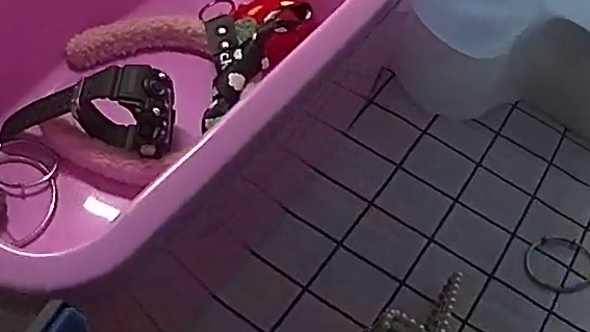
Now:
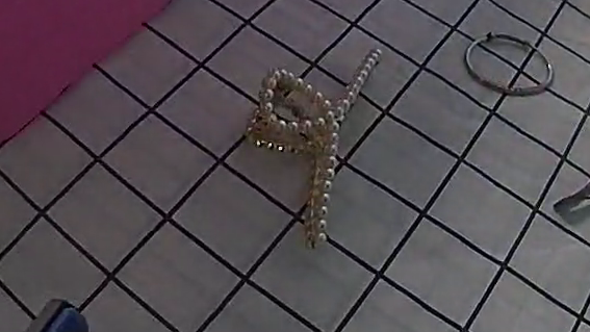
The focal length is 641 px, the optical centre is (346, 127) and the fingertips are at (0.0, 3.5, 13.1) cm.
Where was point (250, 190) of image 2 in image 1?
out of view
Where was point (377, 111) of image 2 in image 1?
[458, 323]
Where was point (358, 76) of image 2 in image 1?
[446, 299]
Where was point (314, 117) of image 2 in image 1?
out of view
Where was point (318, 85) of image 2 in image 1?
[412, 308]
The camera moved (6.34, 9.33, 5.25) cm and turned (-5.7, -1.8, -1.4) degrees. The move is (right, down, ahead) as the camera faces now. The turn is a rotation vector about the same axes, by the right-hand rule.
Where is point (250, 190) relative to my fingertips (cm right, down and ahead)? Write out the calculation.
Same point in image 1: out of view, so can't triangulate
Depth: about 30.2 cm
Right of the camera = (x - centre x) * depth / focal length = (250 - 346) * 30.2 / 641 = -4.5 cm
Down from the camera = (y - centre y) * depth / focal length = (190 - 127) * 30.2 / 641 = 3.0 cm
From the fingertips = (right, down, depth) - fingertips = (-4.5, 3.0, 30.2) - (0.0, 3.5, 13.1) = (-4.5, -0.5, 17.1) cm
Would the fingertips close on that exact spot? no
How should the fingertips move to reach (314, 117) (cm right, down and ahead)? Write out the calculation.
Same point in image 1: out of view, so can't triangulate
Depth: about 29.5 cm
Right of the camera = (x - centre x) * depth / focal length = (314 - 346) * 29.5 / 641 = -1.5 cm
Down from the camera = (y - centre y) * depth / focal length = (117 - 127) * 29.5 / 641 = -0.5 cm
From the fingertips = (right, down, depth) - fingertips = (-1.5, -0.5, 29.5) - (0.0, 3.5, 13.1) = (-1.5, -4.0, 16.4) cm
Would the fingertips close on that exact spot? no
